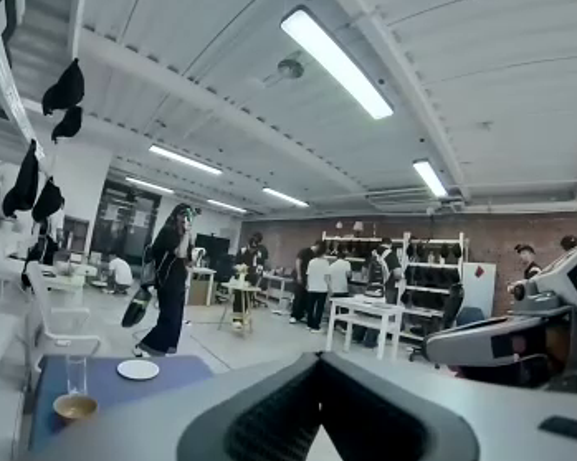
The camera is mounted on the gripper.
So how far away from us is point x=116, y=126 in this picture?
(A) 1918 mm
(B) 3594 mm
B
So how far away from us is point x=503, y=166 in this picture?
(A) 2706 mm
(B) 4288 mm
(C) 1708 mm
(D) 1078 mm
A
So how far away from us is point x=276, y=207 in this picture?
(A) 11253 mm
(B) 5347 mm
B
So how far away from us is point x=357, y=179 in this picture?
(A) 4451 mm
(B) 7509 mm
A
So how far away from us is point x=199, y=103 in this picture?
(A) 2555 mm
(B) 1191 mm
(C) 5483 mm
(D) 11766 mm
A
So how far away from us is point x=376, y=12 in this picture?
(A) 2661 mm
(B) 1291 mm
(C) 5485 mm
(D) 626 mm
B
